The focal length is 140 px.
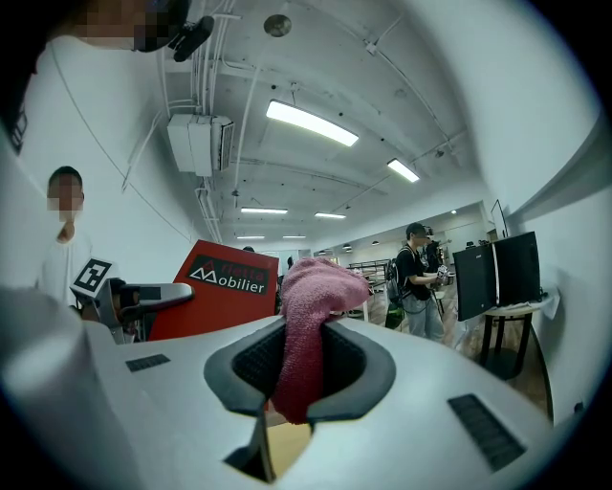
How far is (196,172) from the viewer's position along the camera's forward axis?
6.033 ft

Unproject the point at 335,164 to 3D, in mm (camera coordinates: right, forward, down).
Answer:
(687, 2950, -1768)

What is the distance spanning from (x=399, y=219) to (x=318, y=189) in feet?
9.30

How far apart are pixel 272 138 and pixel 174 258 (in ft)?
8.87

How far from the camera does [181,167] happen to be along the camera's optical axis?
1.63m

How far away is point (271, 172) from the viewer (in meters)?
3.09

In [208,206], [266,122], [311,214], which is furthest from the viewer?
[311,214]

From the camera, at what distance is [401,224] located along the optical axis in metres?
4.17

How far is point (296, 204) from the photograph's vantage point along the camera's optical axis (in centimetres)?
487.4

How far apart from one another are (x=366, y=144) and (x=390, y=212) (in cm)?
288.4

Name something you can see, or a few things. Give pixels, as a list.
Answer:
- cloth (308, 321)
- book (215, 287)

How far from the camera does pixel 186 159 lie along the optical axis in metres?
1.52

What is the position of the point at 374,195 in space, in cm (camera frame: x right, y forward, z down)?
(225.2, 425.7, -153.3)

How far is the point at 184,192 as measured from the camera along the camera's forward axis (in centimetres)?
240.1

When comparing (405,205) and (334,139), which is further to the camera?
(405,205)

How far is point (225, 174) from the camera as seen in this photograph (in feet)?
9.44

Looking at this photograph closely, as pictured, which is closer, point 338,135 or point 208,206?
point 338,135

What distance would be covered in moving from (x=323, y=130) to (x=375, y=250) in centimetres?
580.3
